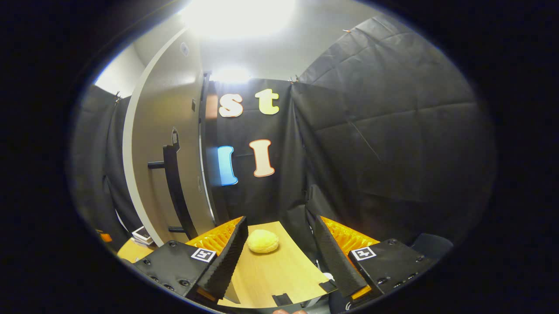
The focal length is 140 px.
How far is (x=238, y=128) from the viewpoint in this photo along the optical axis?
37.95 inches

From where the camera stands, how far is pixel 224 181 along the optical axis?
0.858 meters

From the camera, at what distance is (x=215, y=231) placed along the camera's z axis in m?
0.102

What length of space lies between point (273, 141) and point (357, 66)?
32.20 inches

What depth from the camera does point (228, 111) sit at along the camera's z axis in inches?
36.70

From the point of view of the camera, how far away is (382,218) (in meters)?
0.453

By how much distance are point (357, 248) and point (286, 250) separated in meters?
0.643

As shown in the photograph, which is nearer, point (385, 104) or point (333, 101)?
point (385, 104)

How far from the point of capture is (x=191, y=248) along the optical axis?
0.200 ft

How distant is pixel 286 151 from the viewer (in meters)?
1.070

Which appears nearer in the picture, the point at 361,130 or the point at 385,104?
the point at 385,104

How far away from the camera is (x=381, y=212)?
1.514 feet

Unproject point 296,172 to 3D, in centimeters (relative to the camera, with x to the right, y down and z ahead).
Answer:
(11.9, 10.0, 103.5)

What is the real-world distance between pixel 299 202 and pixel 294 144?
0.513m

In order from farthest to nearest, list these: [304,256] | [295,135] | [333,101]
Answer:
[295,135] > [333,101] > [304,256]

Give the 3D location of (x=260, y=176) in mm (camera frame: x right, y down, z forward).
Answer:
(-146, 133, 1000)

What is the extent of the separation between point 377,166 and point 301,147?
62.5 centimetres

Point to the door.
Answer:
(161,144)
